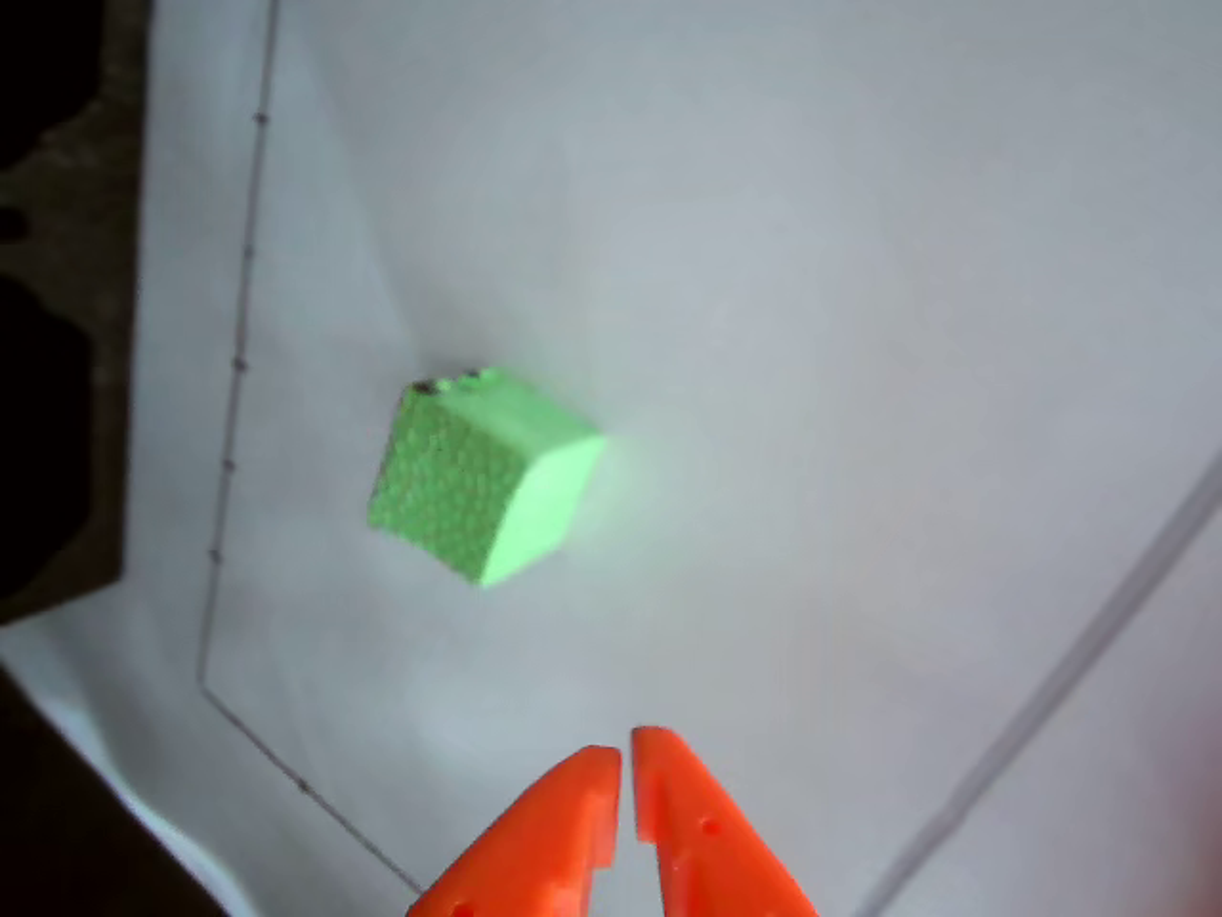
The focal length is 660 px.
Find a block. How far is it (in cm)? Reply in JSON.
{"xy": [489, 463], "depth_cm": 12.4}
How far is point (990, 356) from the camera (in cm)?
10.2
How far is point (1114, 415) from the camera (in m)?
0.095
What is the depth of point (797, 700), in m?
0.136
